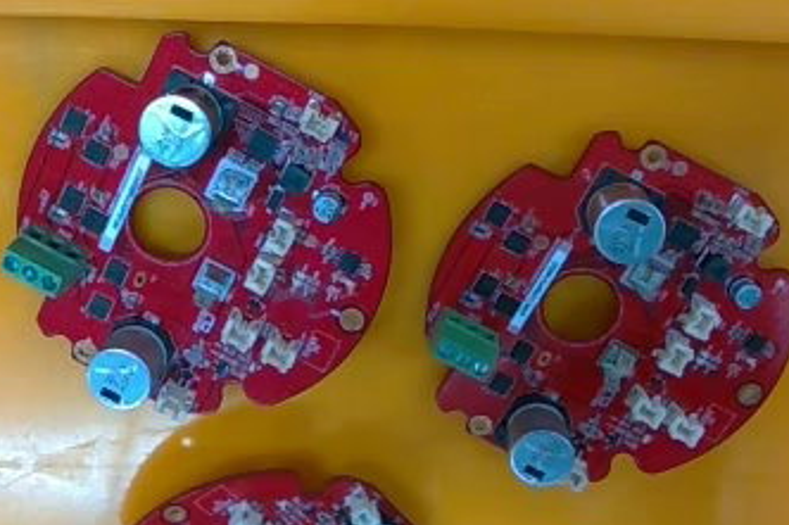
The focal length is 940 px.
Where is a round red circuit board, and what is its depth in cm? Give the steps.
Location: (283, 269)
Edge pixels: (42, 136), (364, 324)
Size in pixels = √((364 - 42)² + (324 - 136)²) = 373 px
Physical size ≈ 9.0 cm
Distance from the camera = focal length · physical size / size in pixels = 940 · 9.0 / 373 = 22.7 cm
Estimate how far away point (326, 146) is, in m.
0.215
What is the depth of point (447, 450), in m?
0.261
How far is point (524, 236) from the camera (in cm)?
23.3
